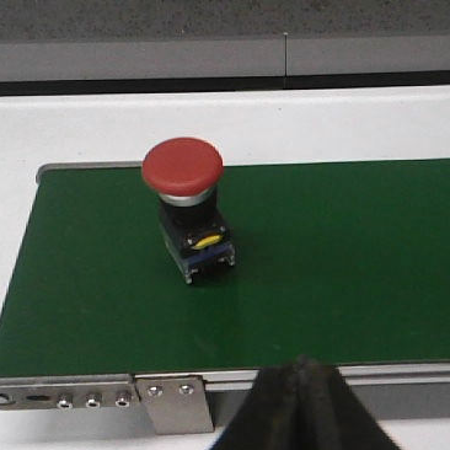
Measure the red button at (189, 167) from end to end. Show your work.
Real size ≈ 3.8 cm
Endpoints: (142, 167), (223, 167)
Size in the image = 223 - 142 = 81 px
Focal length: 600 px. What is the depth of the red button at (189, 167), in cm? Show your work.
Depth = focal length · real size / size in the image = 600 · 3.8 / 81 = 28.1 cm
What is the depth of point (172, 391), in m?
0.309
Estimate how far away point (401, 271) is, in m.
0.337
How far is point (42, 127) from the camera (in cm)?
51.3
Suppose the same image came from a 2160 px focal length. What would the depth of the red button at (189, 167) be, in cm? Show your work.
Depth = focal length · real size / size in the image = 2160 · 3.8 / 81 = 101.3 cm
